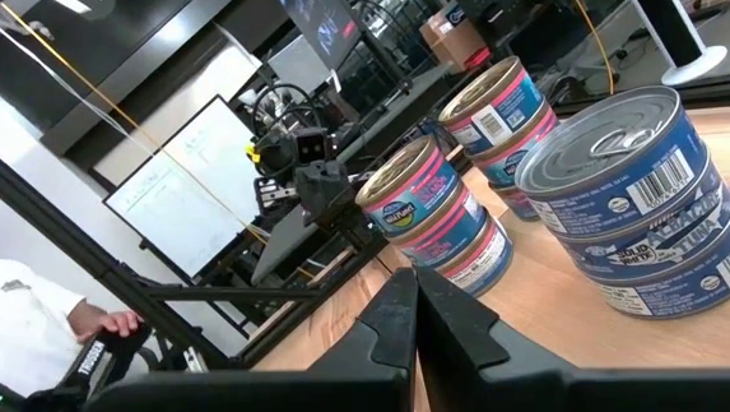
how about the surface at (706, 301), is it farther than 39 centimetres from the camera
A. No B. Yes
A.

